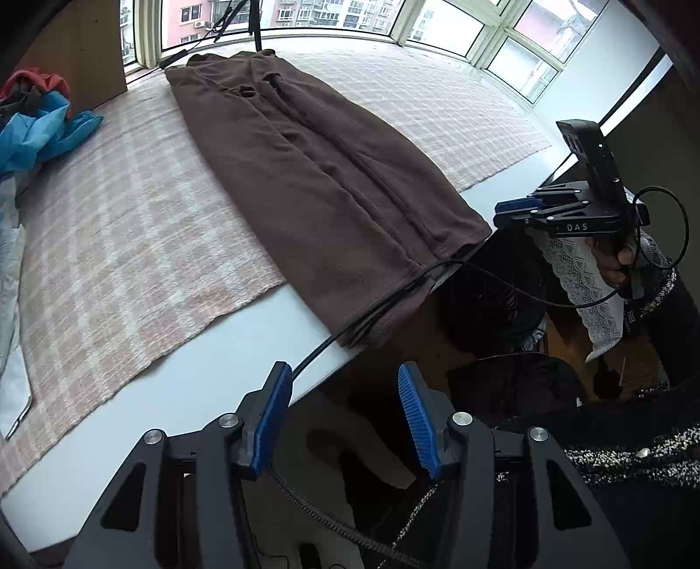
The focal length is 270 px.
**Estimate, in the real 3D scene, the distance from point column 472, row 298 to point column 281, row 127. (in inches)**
27 inches

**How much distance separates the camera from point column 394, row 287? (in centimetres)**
22 centimetres

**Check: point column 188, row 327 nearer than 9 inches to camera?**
yes

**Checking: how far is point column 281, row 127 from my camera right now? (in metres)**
0.26 metres

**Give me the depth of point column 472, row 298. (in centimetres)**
75 centimetres

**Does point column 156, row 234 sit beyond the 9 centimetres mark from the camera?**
yes

